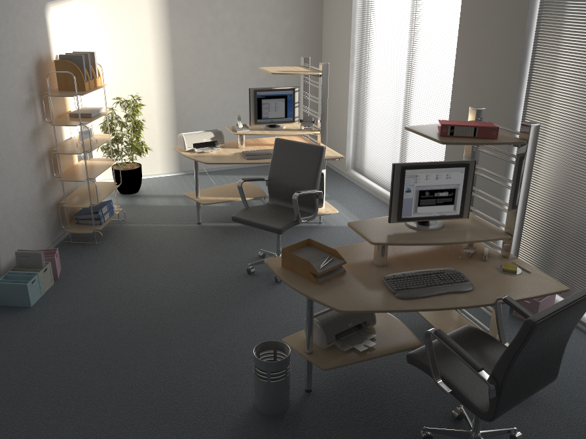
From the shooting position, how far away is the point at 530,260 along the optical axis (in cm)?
464

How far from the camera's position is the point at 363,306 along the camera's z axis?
3000 mm

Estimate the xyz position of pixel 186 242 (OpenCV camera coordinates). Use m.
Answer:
(-1.00, 0.22, 5.48)

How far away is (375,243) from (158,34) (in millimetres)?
4554

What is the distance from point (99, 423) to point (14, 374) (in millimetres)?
790

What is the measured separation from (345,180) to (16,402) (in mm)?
4715

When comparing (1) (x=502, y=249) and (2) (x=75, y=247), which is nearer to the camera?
(1) (x=502, y=249)

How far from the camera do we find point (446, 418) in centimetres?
328

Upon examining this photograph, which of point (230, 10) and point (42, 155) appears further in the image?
point (230, 10)

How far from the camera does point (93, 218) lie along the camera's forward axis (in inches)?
216

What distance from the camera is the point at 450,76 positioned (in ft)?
17.3

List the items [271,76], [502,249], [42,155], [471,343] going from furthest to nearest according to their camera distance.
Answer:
1. [271,76]
2. [42,155]
3. [502,249]
4. [471,343]

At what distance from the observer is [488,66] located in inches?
184

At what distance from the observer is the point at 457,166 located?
3432mm

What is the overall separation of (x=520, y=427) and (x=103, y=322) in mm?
2837

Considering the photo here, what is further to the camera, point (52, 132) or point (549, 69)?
point (52, 132)

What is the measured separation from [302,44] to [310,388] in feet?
16.8

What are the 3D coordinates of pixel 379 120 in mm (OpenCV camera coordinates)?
(980, -1121, 6556)

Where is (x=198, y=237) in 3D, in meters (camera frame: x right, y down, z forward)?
(-0.90, 0.17, 5.60)

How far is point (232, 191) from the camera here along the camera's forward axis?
236 inches

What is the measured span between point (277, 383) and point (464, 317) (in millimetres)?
1523

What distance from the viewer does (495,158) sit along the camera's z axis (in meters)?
4.75

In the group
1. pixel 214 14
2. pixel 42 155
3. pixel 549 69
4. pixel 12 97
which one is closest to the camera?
pixel 549 69
